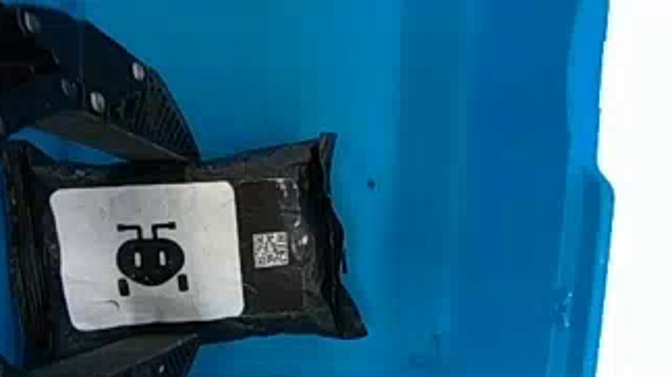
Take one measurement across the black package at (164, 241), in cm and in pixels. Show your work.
Real size ≈ 13.6 cm
Edges: (10, 254), (341, 227)
Apparent size = √((341 - 10)² + (254 - 227)²) = 332 px
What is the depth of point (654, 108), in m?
0.255
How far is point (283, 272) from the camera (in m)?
0.172
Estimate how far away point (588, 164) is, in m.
0.169
